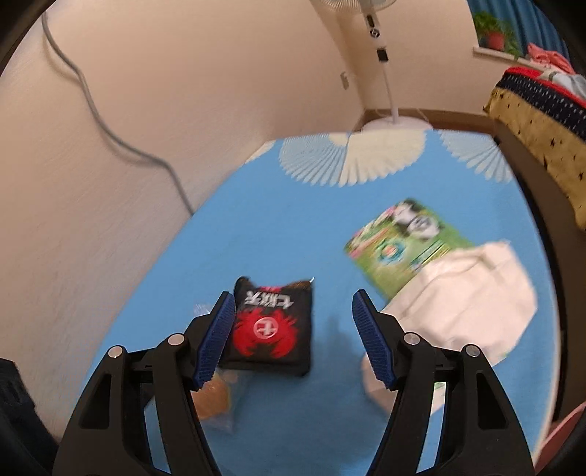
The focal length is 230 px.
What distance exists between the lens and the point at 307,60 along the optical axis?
1.900ft

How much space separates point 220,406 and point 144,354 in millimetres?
91

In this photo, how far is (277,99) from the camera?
48.5cm

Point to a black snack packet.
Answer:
(273,326)

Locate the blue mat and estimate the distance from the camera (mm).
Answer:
[293,227], 254 mm

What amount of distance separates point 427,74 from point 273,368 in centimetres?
141.6

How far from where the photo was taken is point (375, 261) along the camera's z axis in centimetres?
18.4

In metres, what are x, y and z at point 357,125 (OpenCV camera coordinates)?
(0.350, -0.625, 1.069)

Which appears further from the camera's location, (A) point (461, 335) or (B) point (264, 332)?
(B) point (264, 332)

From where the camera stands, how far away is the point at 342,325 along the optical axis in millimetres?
160

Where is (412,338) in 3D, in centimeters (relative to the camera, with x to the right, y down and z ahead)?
(4.5, 3.7, 7.1)

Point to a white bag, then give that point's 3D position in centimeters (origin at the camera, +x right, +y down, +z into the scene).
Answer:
[465, 300], at (11.1, 3.9, 11.0)

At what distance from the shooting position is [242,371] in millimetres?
156

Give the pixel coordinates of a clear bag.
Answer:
(216, 399)

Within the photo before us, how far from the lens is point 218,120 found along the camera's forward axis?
13.78 inches

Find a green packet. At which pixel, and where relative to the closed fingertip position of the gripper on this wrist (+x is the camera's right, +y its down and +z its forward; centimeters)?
[399,242], offset (9.3, -3.5, 5.4)

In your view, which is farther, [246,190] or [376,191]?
[246,190]

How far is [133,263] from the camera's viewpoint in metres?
0.259

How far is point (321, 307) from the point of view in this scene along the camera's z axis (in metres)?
0.176

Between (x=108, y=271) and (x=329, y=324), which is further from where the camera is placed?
(x=108, y=271)

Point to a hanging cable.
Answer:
[110, 136]

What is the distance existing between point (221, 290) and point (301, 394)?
132mm

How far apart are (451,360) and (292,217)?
0.227 meters
